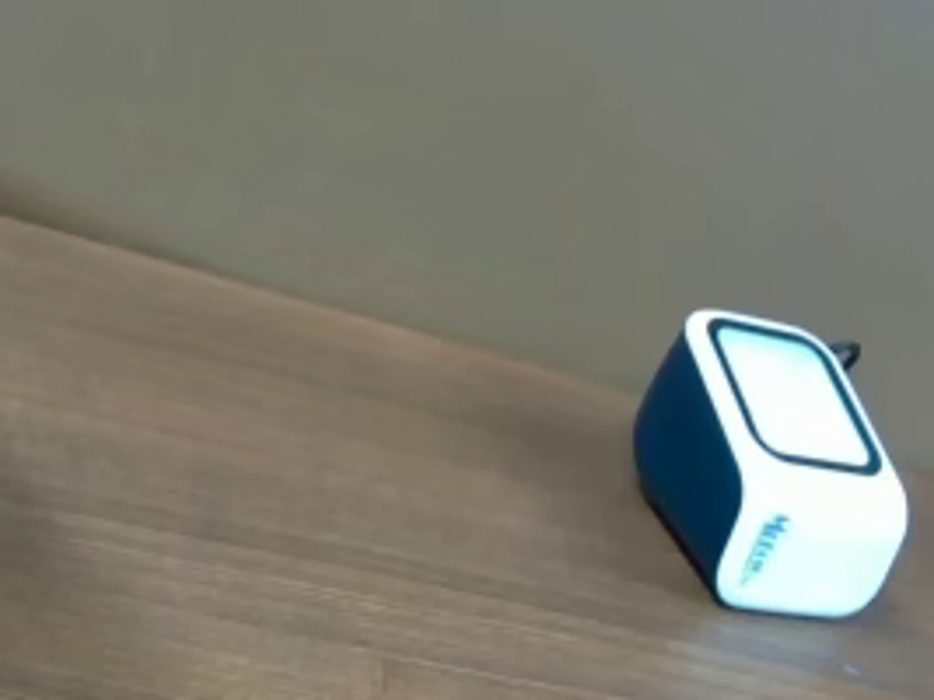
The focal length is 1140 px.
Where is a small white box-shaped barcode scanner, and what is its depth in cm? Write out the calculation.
Pixel: (767, 477)
Edge pixels: (686, 325), (840, 615)
Span in the image = √((840 − 686)² + (615 − 325)²) = 328 px
Physical span ≈ 14.3 cm
Depth = focal length × physical span ÷ span in the image = 1140 × 14.3 ÷ 328 = 49.7 cm
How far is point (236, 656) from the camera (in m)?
0.366
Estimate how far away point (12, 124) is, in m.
0.584
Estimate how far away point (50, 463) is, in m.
0.425
